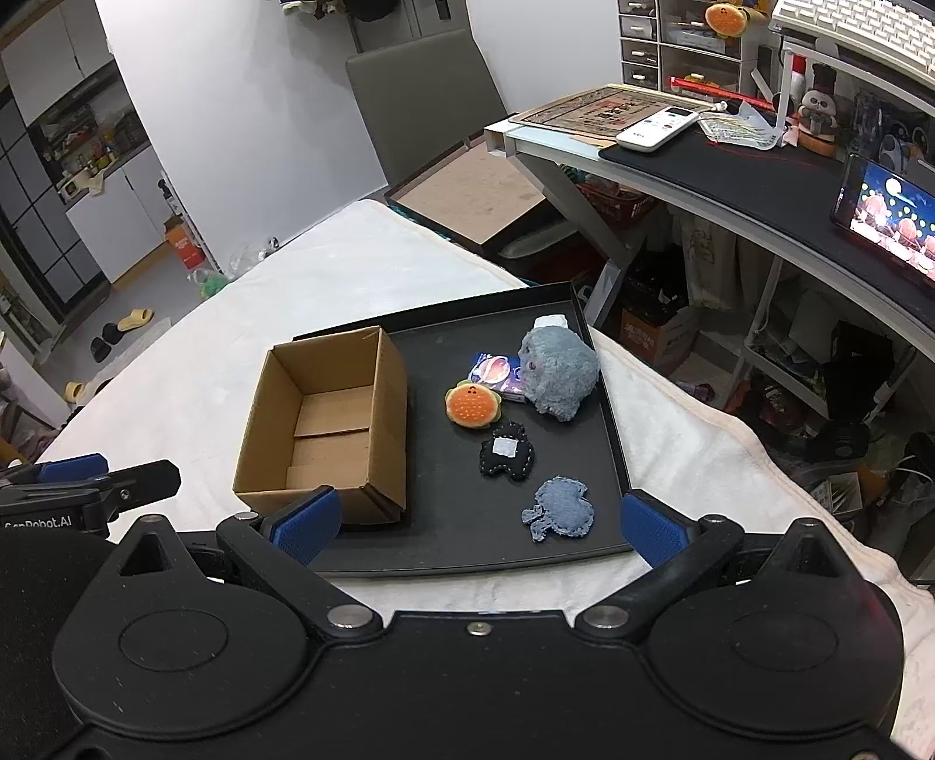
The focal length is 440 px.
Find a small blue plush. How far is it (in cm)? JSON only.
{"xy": [560, 510], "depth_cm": 40.5}
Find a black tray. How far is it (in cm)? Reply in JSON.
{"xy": [462, 524], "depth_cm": 43.2}
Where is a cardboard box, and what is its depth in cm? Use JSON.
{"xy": [326, 420], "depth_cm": 53.2}
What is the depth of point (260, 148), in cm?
141.5
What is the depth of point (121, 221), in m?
1.931
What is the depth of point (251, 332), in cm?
71.5
